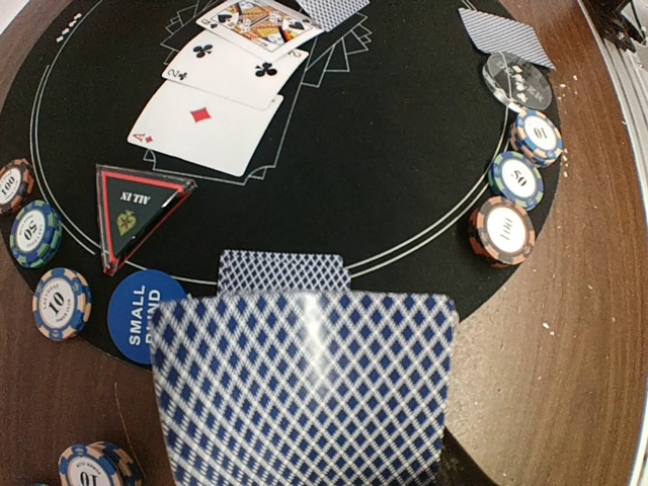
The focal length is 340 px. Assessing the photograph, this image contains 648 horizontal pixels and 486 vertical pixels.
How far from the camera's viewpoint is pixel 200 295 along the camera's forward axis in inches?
6.41

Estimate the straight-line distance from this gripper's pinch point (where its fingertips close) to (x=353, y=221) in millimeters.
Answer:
112

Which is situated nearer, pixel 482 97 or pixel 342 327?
pixel 342 327

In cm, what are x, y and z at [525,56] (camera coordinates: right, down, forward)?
(17.0, -17.3, 23.3)

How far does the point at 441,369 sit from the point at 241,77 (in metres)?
0.207

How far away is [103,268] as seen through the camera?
16.0cm

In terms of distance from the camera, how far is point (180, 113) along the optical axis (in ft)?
0.612

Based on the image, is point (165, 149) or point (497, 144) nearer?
point (165, 149)

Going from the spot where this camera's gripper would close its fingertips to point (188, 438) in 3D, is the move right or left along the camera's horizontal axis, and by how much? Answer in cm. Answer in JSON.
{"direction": "left", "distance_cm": 2.6}

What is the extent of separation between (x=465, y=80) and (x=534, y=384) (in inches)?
8.32

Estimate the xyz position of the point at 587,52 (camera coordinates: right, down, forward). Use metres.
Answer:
(0.286, -0.226, 0.263)

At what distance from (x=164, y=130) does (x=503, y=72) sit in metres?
0.248

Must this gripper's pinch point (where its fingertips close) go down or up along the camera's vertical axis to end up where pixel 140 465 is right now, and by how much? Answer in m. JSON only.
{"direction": "down", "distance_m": 0.060}

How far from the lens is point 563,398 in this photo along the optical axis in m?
0.167

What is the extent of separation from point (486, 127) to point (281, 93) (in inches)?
5.43

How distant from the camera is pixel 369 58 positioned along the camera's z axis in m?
0.212

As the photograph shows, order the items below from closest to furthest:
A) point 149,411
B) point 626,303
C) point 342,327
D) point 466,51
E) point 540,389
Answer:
point 342,327 → point 149,411 → point 540,389 → point 626,303 → point 466,51

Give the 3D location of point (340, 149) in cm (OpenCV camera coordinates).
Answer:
(0.4, -6.0, 19.0)

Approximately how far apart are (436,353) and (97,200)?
193 millimetres

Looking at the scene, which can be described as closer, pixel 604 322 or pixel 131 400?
pixel 131 400

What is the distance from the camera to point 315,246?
0.571 feet

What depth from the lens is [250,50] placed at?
0.202m

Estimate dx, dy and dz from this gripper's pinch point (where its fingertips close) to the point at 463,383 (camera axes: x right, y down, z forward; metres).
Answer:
(0.069, 0.017, 0.072)

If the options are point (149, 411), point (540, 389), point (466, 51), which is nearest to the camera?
point (149, 411)

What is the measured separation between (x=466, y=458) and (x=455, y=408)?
0.109m

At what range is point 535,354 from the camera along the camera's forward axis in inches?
6.80

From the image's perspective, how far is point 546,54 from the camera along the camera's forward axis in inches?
9.71
